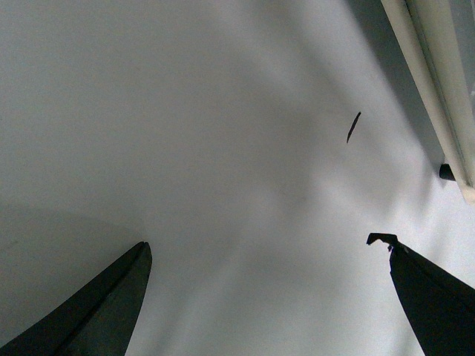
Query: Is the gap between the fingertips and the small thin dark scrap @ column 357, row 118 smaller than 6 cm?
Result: No
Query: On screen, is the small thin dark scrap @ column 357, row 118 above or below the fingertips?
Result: Above
